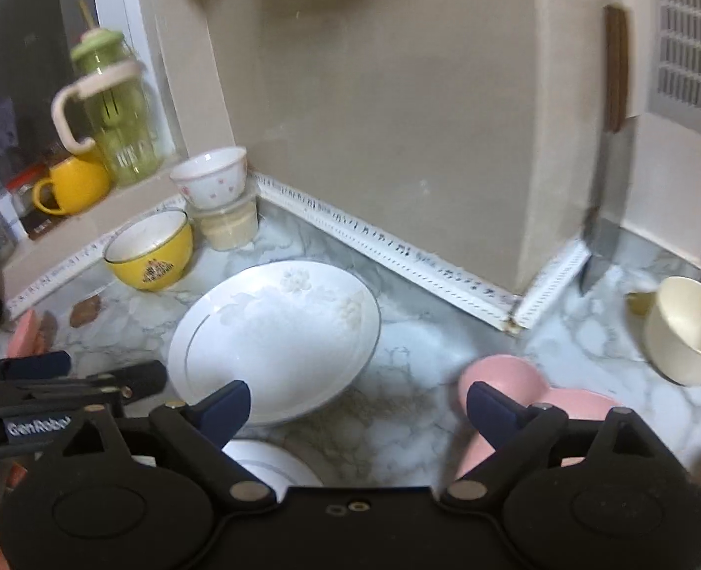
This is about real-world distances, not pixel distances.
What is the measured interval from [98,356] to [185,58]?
0.43 metres

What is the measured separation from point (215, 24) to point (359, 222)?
0.37m

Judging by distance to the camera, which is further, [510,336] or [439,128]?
[510,336]

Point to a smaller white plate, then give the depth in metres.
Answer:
[269,462], 0.250 metres

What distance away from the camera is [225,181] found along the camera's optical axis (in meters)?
0.45

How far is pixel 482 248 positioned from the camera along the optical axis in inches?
10.69

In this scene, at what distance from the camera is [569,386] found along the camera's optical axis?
0.901 ft

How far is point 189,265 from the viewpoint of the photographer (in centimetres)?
50.4

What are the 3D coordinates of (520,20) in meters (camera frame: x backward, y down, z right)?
(-0.150, -0.149, 0.093)

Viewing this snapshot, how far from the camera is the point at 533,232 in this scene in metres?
0.23

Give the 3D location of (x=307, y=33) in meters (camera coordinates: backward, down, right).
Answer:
(-0.288, -0.237, -0.042)

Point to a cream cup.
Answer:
[692, 330]

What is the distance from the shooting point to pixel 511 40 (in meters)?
0.16

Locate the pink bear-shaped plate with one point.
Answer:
(501, 382)

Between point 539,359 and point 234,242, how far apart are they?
1.380 ft

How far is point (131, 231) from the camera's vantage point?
478 mm

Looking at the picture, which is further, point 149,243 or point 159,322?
point 149,243

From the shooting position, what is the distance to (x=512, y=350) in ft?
0.89

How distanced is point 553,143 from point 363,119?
16.4 cm
